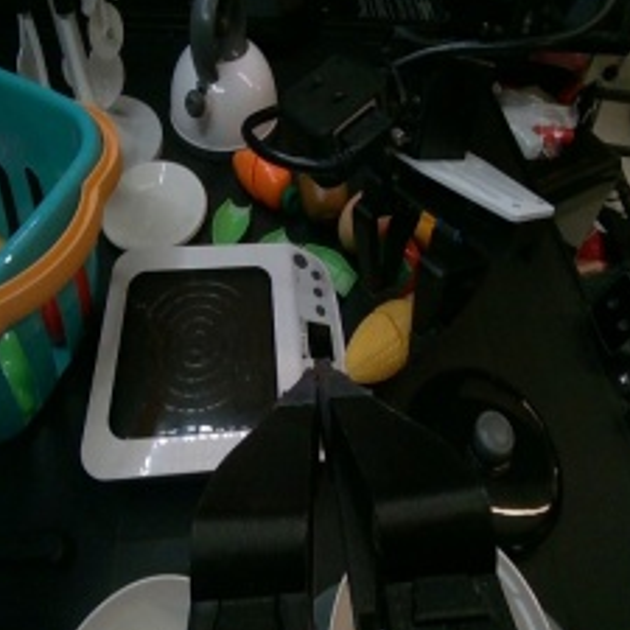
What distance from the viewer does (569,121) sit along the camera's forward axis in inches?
34.49

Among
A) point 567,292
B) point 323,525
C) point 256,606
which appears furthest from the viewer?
point 567,292

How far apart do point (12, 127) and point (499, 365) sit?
1.292 feet

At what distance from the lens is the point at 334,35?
61.9cm

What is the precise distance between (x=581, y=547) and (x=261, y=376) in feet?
0.76

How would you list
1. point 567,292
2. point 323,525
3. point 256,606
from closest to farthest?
point 256,606 → point 323,525 → point 567,292

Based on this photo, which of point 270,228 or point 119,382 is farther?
point 270,228

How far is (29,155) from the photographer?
12.28 inches

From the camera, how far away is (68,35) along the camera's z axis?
13.77 inches

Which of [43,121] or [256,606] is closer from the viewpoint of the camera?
[256,606]

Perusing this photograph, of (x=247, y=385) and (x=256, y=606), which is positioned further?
(x=247, y=385)

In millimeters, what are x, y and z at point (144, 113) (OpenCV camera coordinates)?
(-189, -167, 481)

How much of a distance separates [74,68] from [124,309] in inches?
6.59

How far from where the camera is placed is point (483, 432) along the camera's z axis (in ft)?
0.98

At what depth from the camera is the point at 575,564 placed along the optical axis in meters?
0.29

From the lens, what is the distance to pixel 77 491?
286 mm

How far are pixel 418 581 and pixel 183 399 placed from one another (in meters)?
0.24

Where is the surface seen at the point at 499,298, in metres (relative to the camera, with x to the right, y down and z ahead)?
(0.167, -0.011, 0.398)

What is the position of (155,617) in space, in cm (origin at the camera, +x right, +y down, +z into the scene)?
(-8.8, 12.5, 23.8)

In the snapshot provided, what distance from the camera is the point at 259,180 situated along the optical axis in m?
0.42

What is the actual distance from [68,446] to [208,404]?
0.10 meters

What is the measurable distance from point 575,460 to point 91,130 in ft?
1.24

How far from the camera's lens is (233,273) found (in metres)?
0.35
